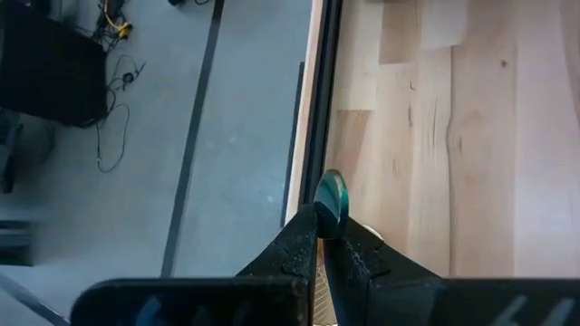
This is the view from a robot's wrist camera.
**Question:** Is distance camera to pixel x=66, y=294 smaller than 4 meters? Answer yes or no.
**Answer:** yes

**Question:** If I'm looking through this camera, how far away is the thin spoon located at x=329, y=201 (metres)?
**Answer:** Approximately 0.095 meters.

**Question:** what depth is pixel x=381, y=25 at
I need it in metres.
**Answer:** Pixel x=381, y=25 sits about 0.343 meters away.

